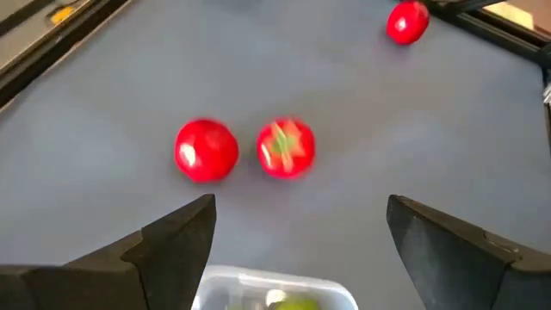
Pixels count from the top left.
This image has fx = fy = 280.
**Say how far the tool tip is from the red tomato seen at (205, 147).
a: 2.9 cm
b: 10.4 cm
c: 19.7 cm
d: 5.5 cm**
c

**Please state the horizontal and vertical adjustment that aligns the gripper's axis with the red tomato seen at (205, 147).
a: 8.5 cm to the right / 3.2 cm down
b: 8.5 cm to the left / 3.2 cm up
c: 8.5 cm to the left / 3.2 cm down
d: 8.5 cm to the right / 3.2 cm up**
c

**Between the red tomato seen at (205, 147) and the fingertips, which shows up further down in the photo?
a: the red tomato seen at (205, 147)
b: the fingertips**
b

